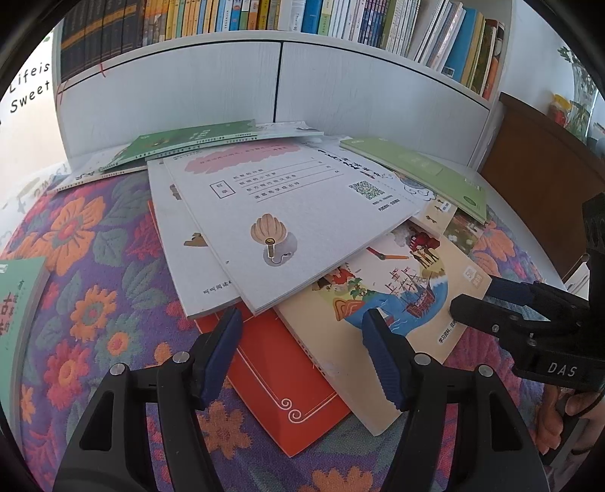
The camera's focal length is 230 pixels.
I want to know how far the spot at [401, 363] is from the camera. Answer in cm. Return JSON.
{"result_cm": 7.0}

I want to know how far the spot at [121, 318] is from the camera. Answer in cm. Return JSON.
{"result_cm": 11.3}

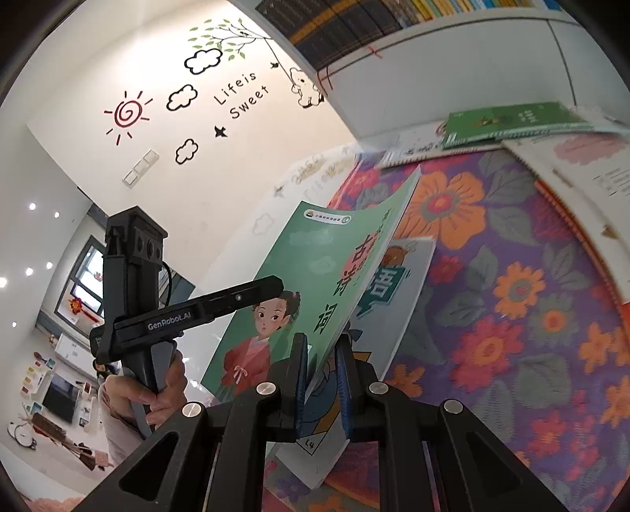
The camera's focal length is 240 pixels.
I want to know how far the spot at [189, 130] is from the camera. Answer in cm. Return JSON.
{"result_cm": 114.3}

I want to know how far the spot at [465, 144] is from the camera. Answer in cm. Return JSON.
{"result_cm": 23.0}

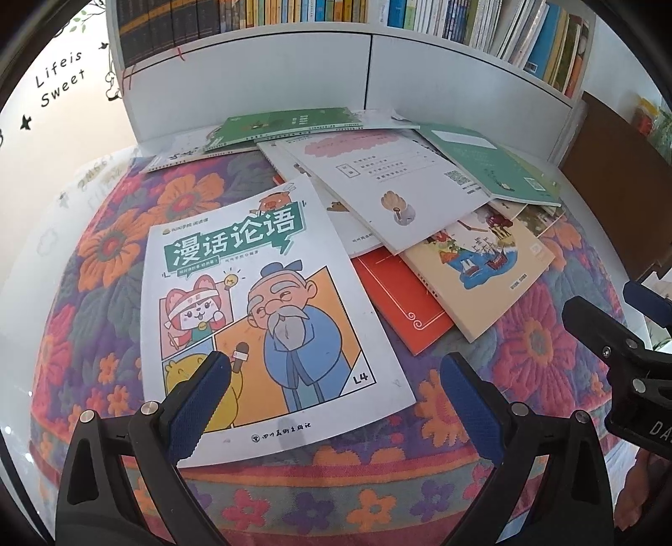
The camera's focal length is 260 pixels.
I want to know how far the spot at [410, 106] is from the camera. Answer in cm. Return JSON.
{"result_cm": 38.9}

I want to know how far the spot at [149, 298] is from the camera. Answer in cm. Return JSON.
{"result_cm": 16.6}

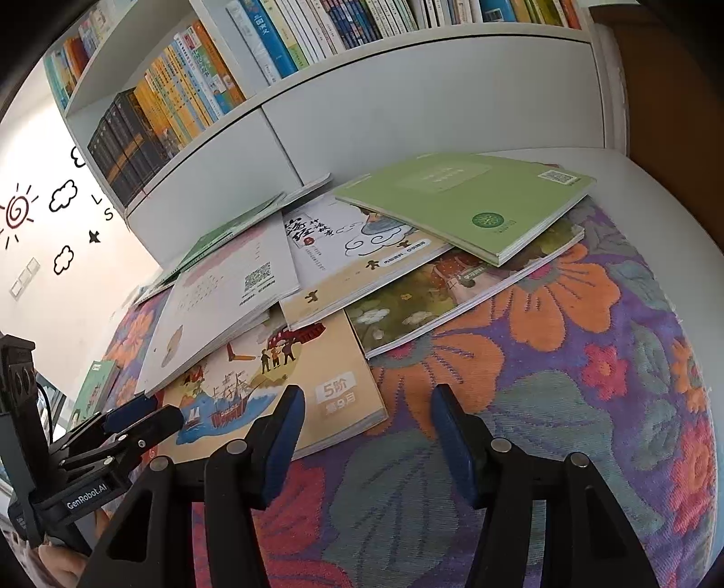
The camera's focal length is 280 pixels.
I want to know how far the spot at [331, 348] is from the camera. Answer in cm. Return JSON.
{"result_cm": 14.5}

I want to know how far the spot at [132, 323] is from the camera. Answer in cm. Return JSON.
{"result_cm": 35.7}

